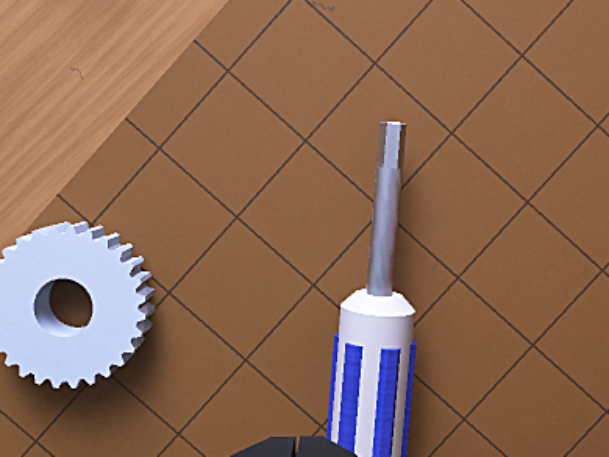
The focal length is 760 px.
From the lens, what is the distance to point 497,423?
0.179 meters

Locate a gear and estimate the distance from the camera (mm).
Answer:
[33, 314], 173 mm

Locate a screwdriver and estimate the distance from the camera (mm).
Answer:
(377, 337), 161 mm

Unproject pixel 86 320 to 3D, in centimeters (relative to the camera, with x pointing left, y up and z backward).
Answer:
(5.1, -2.1, -18.1)

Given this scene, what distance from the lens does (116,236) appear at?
0.176 meters

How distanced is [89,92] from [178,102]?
21 millimetres

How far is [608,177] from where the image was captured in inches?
6.75

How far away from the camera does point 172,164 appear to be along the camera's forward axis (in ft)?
0.578

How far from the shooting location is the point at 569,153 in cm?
17.1

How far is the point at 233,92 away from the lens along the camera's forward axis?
17.4cm

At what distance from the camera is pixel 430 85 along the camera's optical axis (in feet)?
0.562

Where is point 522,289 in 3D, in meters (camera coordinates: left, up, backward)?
(-0.051, -0.014, -0.175)

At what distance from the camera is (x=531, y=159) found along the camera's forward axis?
17.2 centimetres
